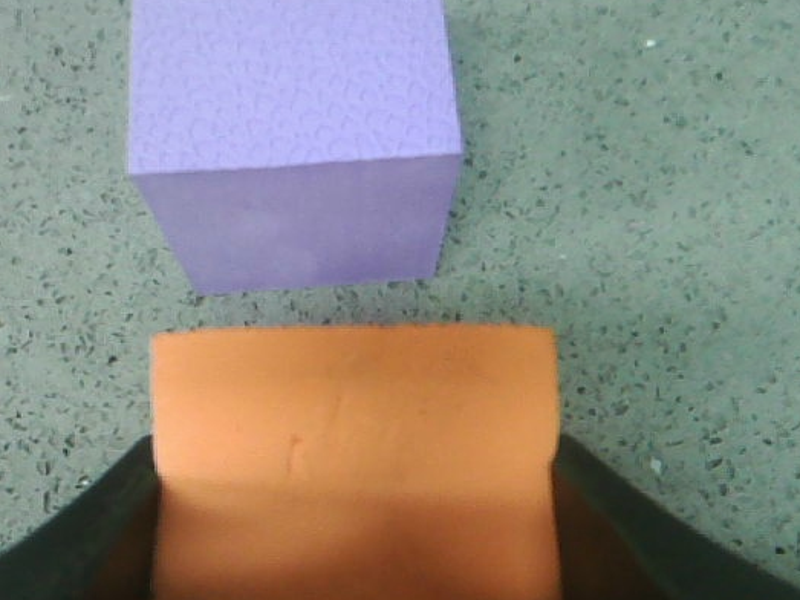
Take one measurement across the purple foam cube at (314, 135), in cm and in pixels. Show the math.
Actual size ≈ 5.9 cm
Opposite edges: (129, 135), (459, 135)
Size in pixels = 459 - 129 = 330 px
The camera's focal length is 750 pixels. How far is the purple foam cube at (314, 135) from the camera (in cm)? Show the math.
Depth = focal length × actual size / size in pixels = 750 × 5.9 / 330 = 13.4 cm
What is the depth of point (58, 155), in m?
0.203
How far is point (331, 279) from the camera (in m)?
0.184
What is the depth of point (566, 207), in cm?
19.5
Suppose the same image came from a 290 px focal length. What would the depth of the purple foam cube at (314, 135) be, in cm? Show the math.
Depth = focal length × actual size / size in pixels = 290 × 5.9 / 330 = 5.2 cm
